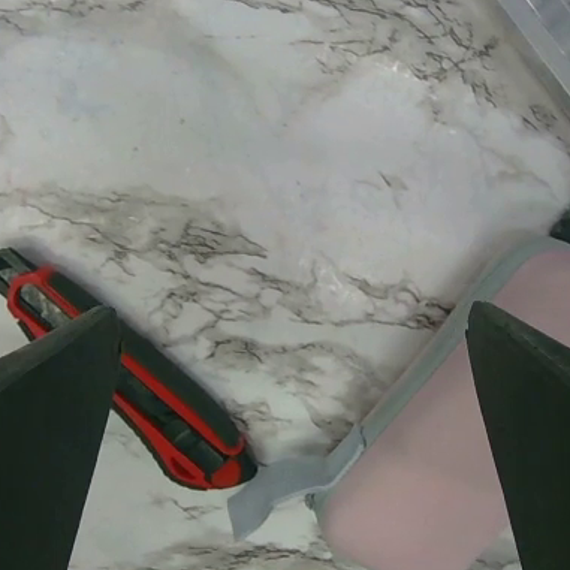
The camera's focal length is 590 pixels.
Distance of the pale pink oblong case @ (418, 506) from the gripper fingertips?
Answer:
6 inches from the fingertips.
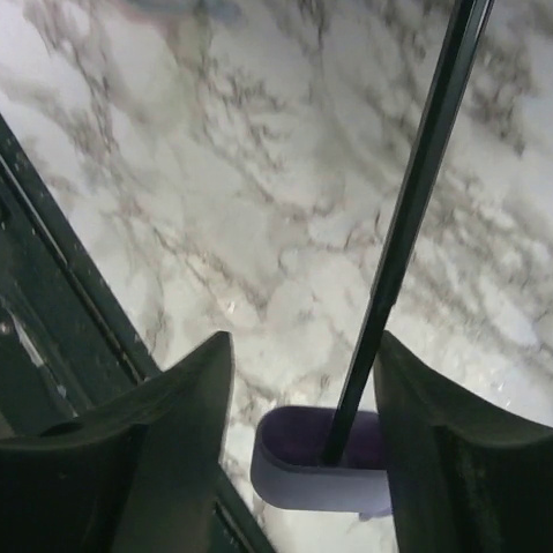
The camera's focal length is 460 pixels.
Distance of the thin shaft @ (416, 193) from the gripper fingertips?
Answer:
2 inches from the fingertips.
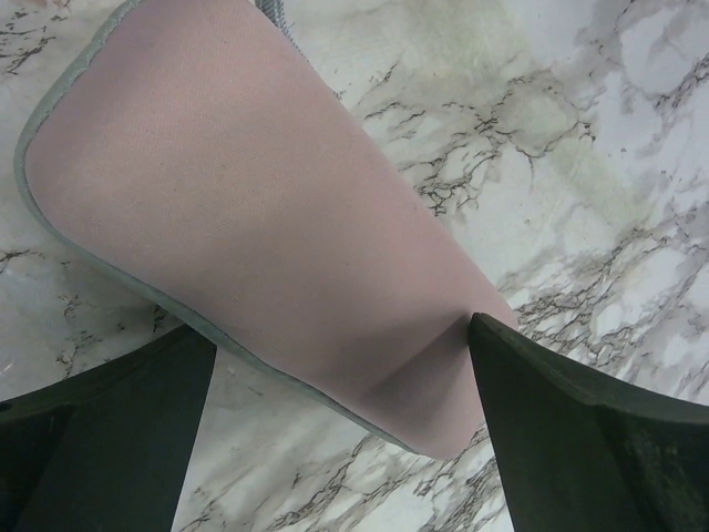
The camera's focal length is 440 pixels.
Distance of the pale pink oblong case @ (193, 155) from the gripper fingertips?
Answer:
3 inches from the fingertips.
